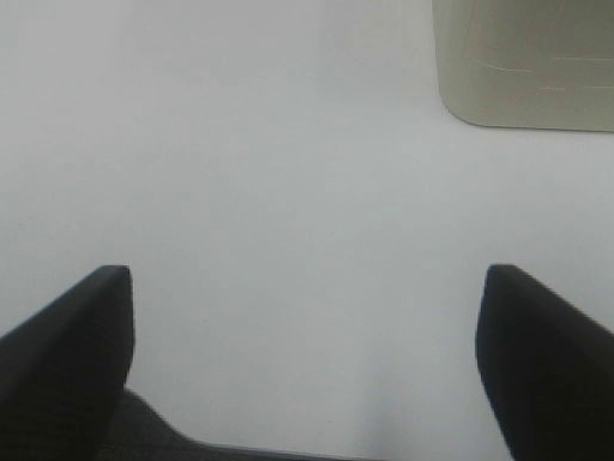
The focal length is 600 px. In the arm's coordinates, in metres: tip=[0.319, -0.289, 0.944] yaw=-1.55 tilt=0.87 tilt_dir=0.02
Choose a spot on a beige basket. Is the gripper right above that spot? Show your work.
Beige basket: at (558, 5)
Going straight down, the gripper lands at: (294, 419)
Error right in the picture ≈ 0.135 m
Error up in the picture ≈ 0.186 m
Picture right, in the arm's axes = (cos(yaw), sin(yaw)) = (cos(-1.55), sin(-1.55)) = (0.021, -1.000)
Picture up, in the arm's axes = (-sin(yaw), cos(yaw)) = (1.000, 0.021)
Move = error right · picture right + error up · picture up = 0.135 · (0.021, -1.000) + 0.186 · (1.000, 0.021) = (0.189, -0.131) m
Target = tip + move = (0.319, -0.289) + (0.189, -0.131) = (0.508, -0.420) m
Distance to move = √(0.189² + (-0.131)²) = 0.230 m
Lined up (within 0.02 m)? 0.230 ≥ 0.02, so no
